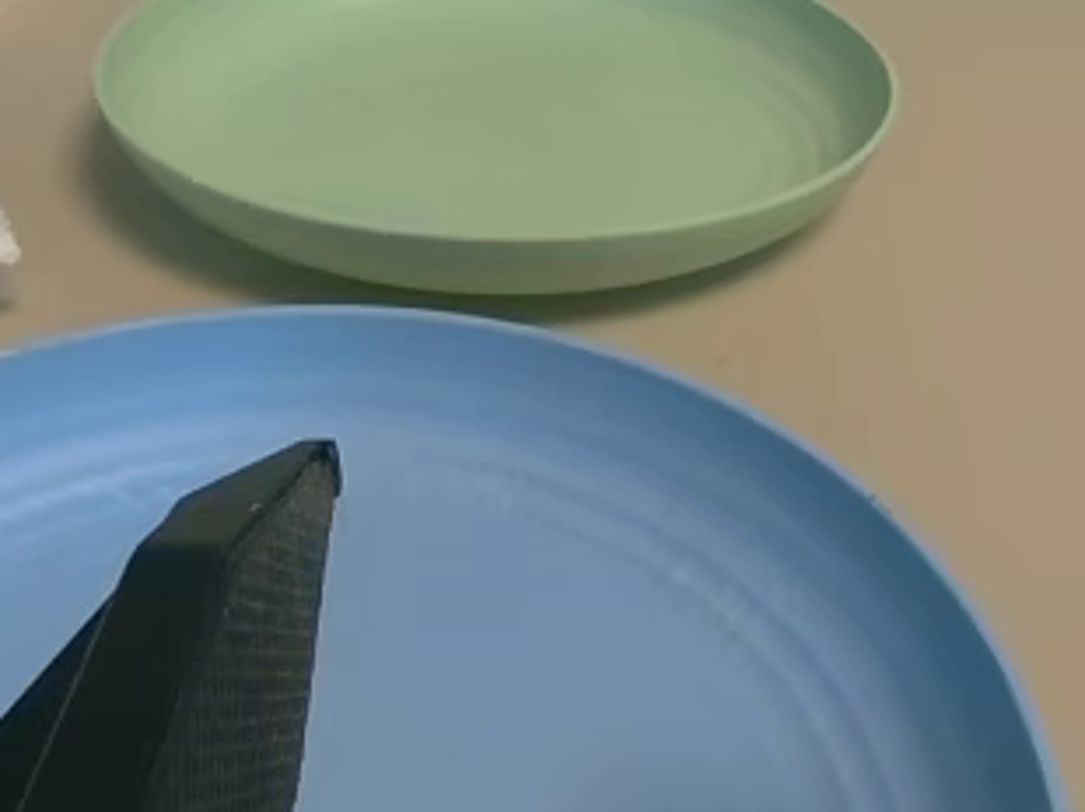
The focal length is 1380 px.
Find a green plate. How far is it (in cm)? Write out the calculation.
Position in the image: (425, 110)
Opposite edges: (106, 113), (890, 113)
Span in pixels = 890 − 106 = 784 px
True span ≈ 19.1 cm
Depth = focal length × true span / span in pixels = 1380 × 19.1 / 784 = 33.6 cm
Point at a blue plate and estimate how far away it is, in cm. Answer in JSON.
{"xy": [677, 799], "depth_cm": 19.8}
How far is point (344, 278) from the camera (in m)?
0.300
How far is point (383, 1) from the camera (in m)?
0.405
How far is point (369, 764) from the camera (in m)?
0.199
